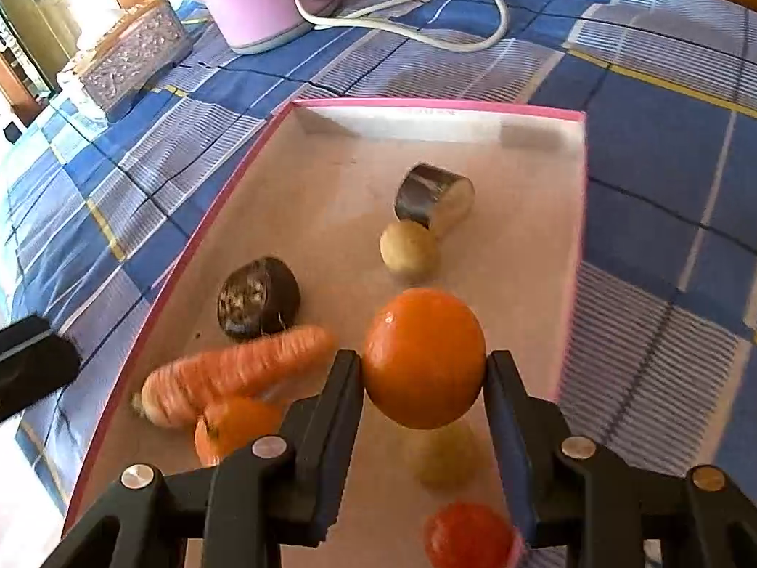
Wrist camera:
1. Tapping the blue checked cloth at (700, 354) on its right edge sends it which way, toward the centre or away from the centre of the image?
toward the centre
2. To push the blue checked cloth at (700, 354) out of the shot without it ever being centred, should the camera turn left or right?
left
